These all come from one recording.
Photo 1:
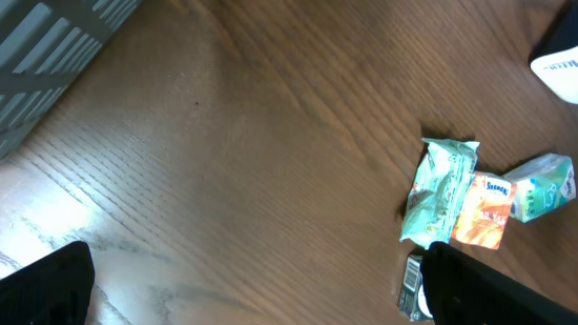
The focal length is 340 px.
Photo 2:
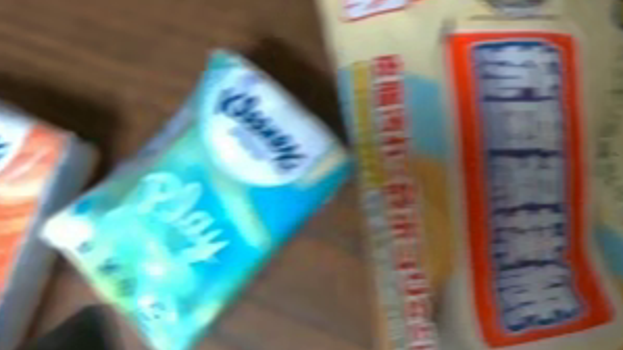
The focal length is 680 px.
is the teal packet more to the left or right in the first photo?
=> Right.
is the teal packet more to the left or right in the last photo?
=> Left.
